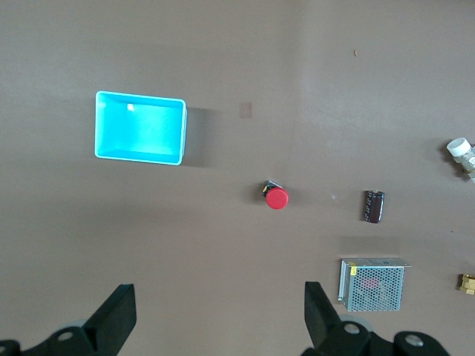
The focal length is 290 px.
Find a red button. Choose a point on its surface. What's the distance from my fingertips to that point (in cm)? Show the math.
Where the fingertips would meet: at (221, 289), depth: about 16.4 cm
Red button: at (277, 196), depth: about 50.0 cm
Forward = object depth - fingertip depth = 50.0 - 16.4 = 33.6 cm
Right of the fingertips: about 7.6 cm
Down from the fingertips: about -3.5 cm
Total distance = sqrt(forward^2 + right^2 + down^2) = sqrt(33.6^2 + 7.6^2 + (-3.5)^2) = 34.6 cm
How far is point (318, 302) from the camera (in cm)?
12.6
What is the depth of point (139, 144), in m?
0.546
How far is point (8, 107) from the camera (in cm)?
52.5
